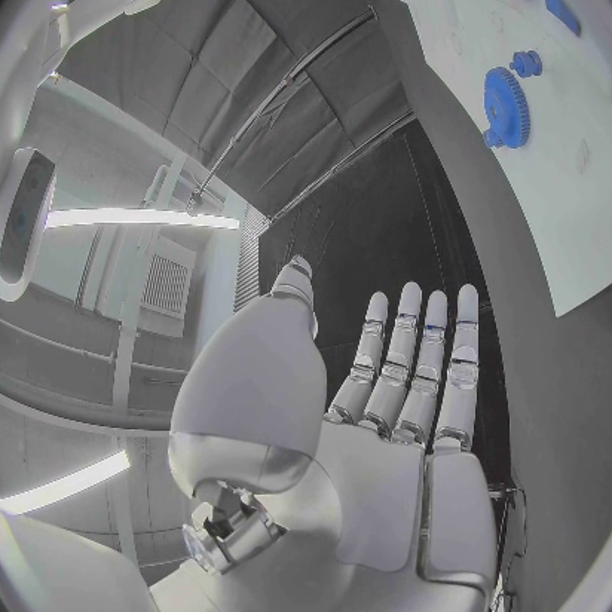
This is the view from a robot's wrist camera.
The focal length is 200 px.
camera depth of the surface at (386, 138) - 33 in
measured depth of the surface at (397, 228) - 29 in
the surface at (303, 225)-the surface at (178, 342) closer to camera - The surface at (303, 225)
camera-to-surface at (314, 241) distance - 43 in
lens-to-surface at (427, 122) distance - 15 in
estimated 3D distance, the surface at (314, 241) to the surface at (183, 285) - 79 in
the surface at (397, 228) ↔ the surface at (427, 122) distance - 15 in
